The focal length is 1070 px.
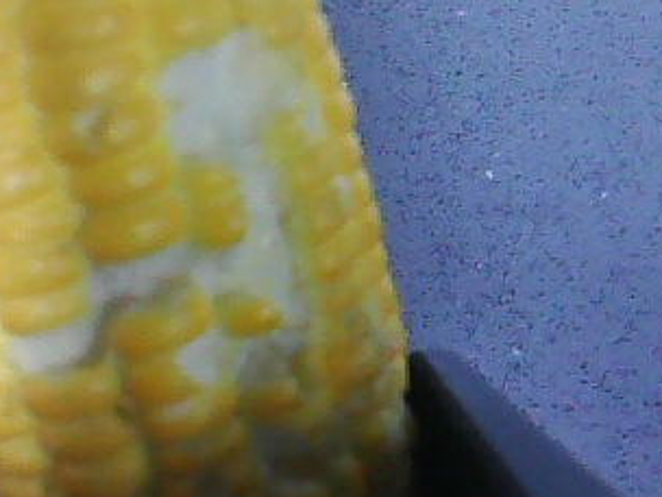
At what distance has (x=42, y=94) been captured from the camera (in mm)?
81

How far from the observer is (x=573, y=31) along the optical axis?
0.524 meters

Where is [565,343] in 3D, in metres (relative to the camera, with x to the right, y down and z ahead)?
(0.094, 0.038, 0.461)

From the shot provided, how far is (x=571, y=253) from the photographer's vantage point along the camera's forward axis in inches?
18.77

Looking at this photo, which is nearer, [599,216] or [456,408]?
[456,408]

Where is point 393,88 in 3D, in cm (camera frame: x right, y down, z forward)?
(2.9, -7.5, 51.0)

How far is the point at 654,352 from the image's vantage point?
18.13 inches

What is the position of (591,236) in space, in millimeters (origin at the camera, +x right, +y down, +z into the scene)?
(110, -6, 481)

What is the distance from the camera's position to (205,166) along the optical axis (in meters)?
0.087

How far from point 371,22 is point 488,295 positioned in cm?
14.8

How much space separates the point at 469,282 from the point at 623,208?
76mm

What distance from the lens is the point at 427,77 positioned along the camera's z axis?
0.512 m

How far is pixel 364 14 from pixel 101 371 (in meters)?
0.456

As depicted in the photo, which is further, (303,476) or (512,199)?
(512,199)

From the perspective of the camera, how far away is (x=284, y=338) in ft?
0.311

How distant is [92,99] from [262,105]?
15 mm

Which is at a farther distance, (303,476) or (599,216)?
(599,216)

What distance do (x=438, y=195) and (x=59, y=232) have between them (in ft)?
1.341

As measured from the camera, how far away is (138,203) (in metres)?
0.085

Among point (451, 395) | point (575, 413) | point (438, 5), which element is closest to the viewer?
point (451, 395)

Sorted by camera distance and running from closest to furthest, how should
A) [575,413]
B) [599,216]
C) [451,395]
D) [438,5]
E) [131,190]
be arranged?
[131,190] → [451,395] → [575,413] → [599,216] → [438,5]

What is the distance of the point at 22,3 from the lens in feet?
0.255
